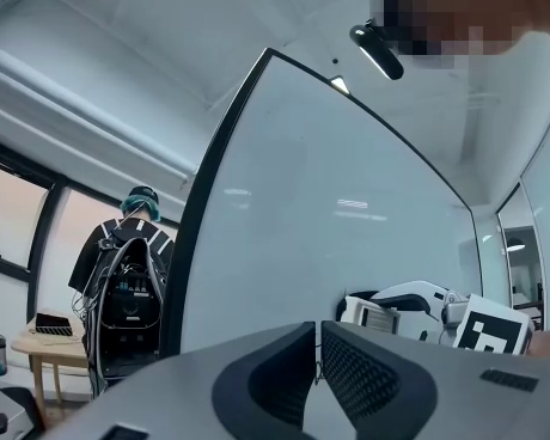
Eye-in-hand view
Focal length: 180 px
Which is further into the scene, the surface at (303, 303) or the surface at (404, 99)?
Options: the surface at (404, 99) | the surface at (303, 303)
Answer: the surface at (404, 99)
Estimate depth: the surface at (389, 323).
Options: 7.7 inches | 13.6 inches
Answer: 7.7 inches
distance camera the surface at (411, 112)
Options: 41.3 inches | 63.8 inches
Answer: 63.8 inches
If you measured straight from the surface at (303, 303) to the surface at (411, 112) with a ruler, what would you get?
Options: 30.2 inches | 100.0 inches | 181.8 inches | 55.0 inches
Answer: 100.0 inches
What distance separates the surface at (416, 170) from the camera?
Options: 43.7 inches | 16.3 inches | 26.7 inches
Answer: 16.3 inches
How far does the camera sit from the surface at (413, 187)?
Options: 14.9 inches | 9.9 inches
Answer: 14.9 inches
How far does the surface at (353, 122) lie from the point of view of this shot?
Options: 49.4 inches | 25.9 inches | 13.6 inches
Answer: 13.6 inches
How far off is the surface at (416, 170) from the surface at (389, 323)?
Options: 25.6 inches | 37.2 inches | 17.6 inches
Answer: 17.6 inches
